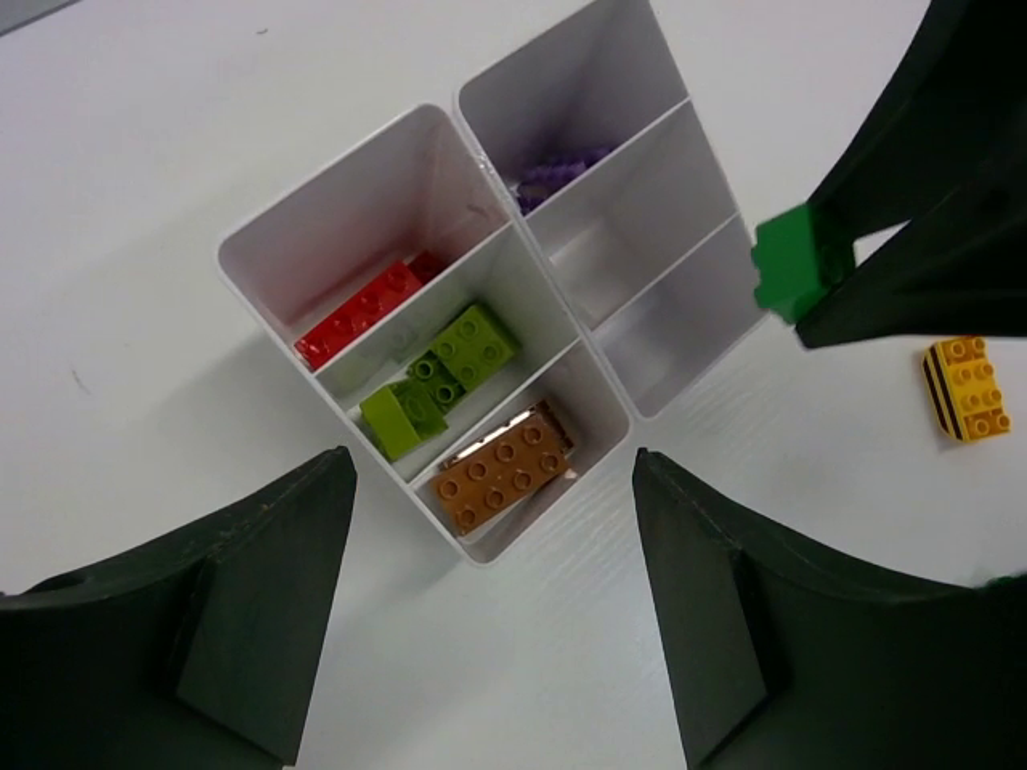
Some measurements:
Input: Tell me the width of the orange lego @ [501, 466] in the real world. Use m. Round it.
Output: Approx. 0.03 meters.
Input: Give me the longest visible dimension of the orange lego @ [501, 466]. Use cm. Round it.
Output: Approx. 7 centimeters.
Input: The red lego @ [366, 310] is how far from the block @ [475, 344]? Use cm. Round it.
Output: Approx. 6 centimeters.
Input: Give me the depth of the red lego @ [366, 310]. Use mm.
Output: Approx. 289 millimeters.
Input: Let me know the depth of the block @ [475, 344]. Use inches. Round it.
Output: Approx. 12 inches.
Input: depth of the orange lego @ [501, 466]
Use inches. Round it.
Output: Approx. 12 inches.
